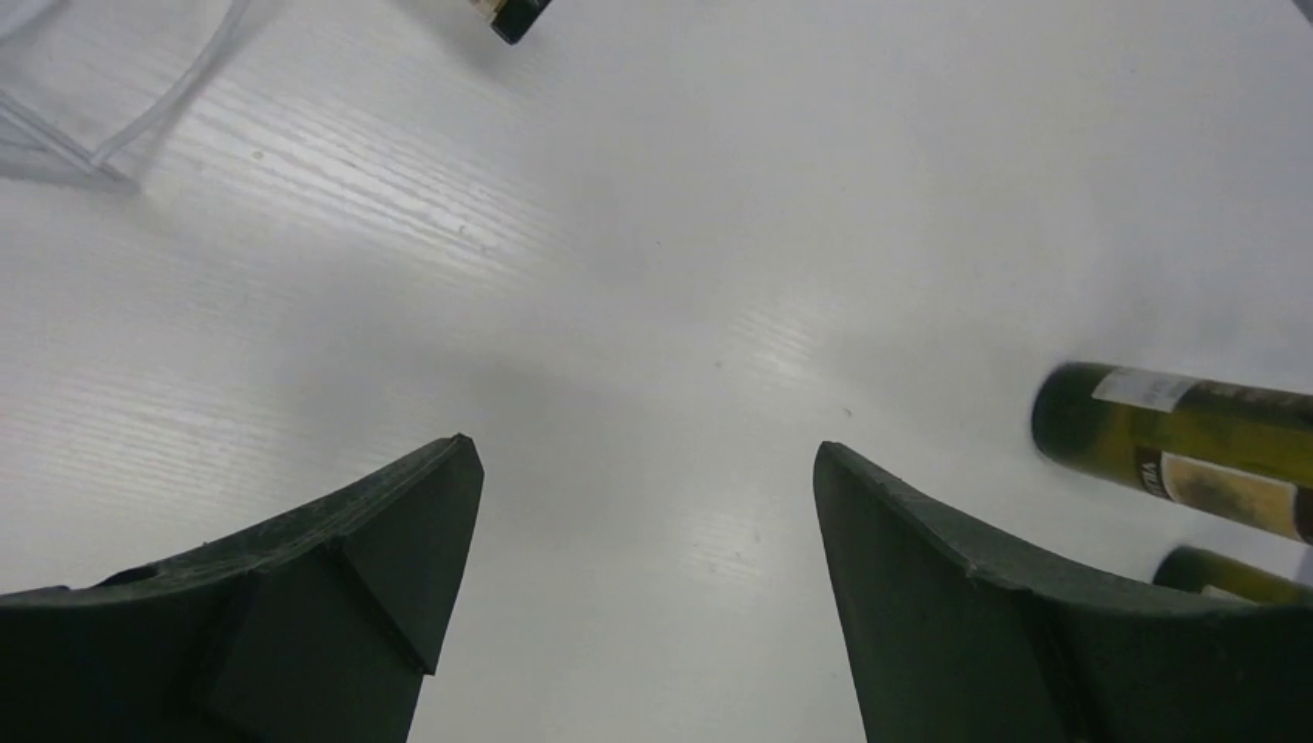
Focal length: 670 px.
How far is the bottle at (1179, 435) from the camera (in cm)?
37.9
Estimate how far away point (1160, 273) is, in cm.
47.9
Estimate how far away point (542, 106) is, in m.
0.288
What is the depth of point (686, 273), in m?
0.329
